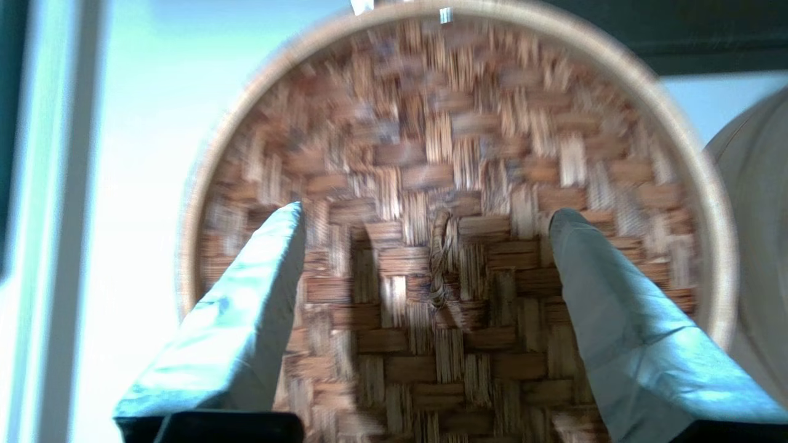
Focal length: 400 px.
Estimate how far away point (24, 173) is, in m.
0.321
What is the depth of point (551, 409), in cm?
19.4
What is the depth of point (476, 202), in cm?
20.9
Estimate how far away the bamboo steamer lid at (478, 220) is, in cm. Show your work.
Physical span ≈ 28.3 cm
Edges: (183, 220), (730, 220)
Span in pixels = 730 - 183 = 547 px
Distance from the camera = focal length × physical span / span in pixels = 400 × 28.3 / 547 = 20.7 cm
